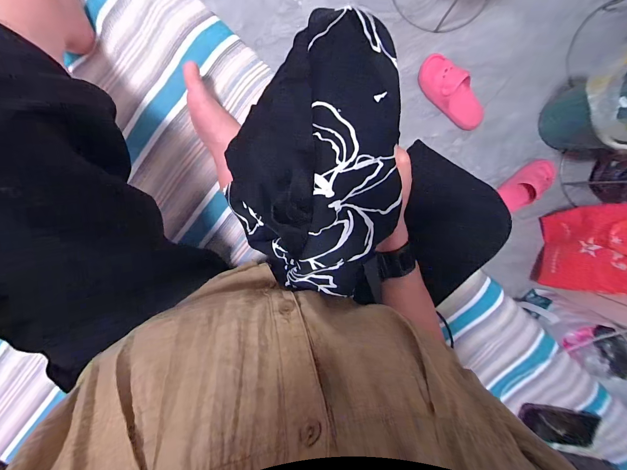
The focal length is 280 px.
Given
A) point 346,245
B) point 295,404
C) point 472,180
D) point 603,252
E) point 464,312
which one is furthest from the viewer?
point 603,252

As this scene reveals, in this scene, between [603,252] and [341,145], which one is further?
[603,252]

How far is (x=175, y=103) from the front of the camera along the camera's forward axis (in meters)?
0.458

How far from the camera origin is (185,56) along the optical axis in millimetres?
445

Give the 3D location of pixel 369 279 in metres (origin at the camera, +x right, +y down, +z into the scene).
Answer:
(0.065, 0.052, 0.323)

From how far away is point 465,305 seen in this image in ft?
1.838

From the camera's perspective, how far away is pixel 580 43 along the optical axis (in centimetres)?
95.2

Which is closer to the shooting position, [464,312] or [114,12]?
[114,12]

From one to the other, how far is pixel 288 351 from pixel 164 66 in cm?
48.1

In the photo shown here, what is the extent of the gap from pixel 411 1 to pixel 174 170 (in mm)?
997

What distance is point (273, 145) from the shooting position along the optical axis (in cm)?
24.1

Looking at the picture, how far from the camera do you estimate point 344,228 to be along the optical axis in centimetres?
24.1

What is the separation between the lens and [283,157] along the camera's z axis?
9.26 inches

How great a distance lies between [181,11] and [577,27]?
130.6cm

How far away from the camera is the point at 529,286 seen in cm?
117.2

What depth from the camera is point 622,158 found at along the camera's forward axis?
98.2cm

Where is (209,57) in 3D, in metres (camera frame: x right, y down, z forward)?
(-0.169, -0.289, 0.452)

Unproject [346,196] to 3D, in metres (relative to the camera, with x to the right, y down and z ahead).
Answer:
(0.027, -0.032, 0.230)

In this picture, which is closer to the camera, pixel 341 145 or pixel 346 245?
pixel 341 145

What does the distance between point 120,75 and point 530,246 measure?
1.399 meters

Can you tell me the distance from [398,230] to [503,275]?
1.216 meters

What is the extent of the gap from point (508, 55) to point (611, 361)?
109.9 centimetres

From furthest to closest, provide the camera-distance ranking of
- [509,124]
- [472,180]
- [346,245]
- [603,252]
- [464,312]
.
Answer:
[509,124] > [603,252] > [464,312] > [472,180] > [346,245]
